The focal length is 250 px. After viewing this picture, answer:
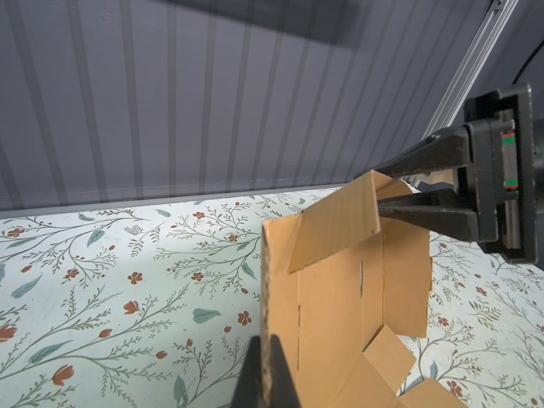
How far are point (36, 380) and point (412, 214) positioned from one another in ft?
1.09

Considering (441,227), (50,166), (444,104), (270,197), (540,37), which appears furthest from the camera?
(444,104)

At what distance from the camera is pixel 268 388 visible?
0.227ft

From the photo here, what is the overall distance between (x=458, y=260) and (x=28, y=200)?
0.74 m

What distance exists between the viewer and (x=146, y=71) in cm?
36.4

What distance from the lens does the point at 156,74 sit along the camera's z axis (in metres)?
0.37

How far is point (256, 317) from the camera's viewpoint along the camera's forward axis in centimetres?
30.1

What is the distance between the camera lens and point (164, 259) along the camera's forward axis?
0.34m

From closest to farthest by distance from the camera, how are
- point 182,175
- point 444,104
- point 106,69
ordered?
point 106,69, point 182,175, point 444,104

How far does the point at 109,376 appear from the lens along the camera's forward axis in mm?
221

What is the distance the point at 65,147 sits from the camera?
1.203 feet

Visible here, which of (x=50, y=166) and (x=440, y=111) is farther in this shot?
(x=440, y=111)

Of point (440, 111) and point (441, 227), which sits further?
point (440, 111)

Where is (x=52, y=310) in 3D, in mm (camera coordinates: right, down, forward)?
(-229, 103, 255)

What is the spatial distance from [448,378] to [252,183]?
0.43m

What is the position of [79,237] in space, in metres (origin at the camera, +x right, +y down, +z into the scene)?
(-0.263, 0.043, 0.336)

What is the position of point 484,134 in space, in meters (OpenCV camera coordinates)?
(0.125, -0.038, 0.153)

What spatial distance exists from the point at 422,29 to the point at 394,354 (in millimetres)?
594

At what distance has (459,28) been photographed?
1.941 ft

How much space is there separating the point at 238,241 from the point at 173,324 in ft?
0.50

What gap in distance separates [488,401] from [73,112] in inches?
24.15

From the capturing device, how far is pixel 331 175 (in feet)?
2.18

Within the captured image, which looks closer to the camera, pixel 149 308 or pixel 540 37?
pixel 149 308
